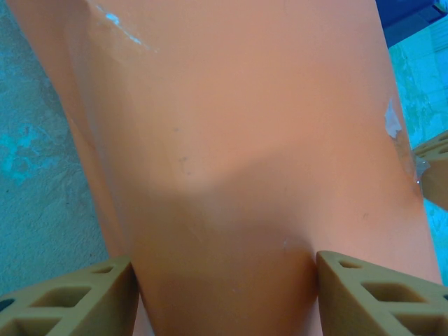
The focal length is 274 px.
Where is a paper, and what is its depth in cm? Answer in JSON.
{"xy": [238, 140], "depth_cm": 7.6}
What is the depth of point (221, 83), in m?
0.076
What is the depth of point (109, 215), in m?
0.106
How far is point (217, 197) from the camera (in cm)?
7.0
